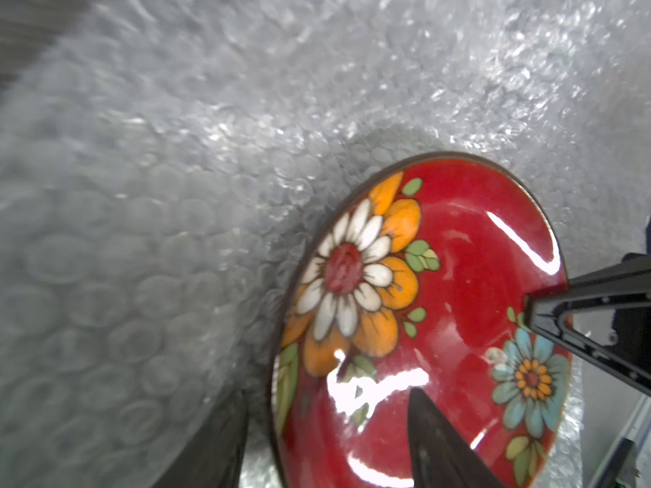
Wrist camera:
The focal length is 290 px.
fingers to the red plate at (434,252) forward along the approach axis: 54 mm
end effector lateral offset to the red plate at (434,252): 54 mm right
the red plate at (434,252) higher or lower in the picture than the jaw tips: higher
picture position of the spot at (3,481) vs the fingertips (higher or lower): lower
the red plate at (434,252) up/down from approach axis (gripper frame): 27 mm up
